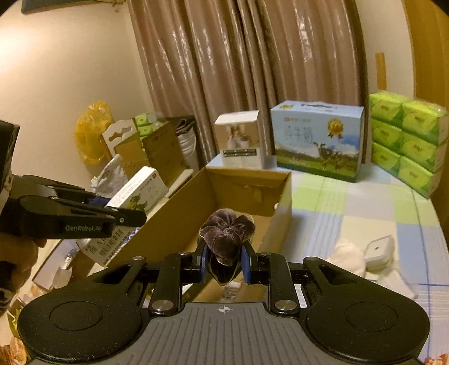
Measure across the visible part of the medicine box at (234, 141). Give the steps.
Physical size: about 13.7 cm
Opposite edges: (218, 144), (261, 138)
Size in the image = sqrt((261 - 218)^2 + (144 - 138)^2) = 43 px
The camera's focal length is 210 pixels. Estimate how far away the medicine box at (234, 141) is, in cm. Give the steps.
Distance from the camera = focal length * physical size / size in the image = 210 * 13.7 / 43 = 66.9 cm
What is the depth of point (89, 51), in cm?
117.5
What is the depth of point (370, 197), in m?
0.470
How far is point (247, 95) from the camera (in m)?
1.418
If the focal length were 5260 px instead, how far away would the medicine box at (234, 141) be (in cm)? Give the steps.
Distance from the camera = focal length * physical size / size in the image = 5260 * 13.7 / 43 = 1675.9 cm
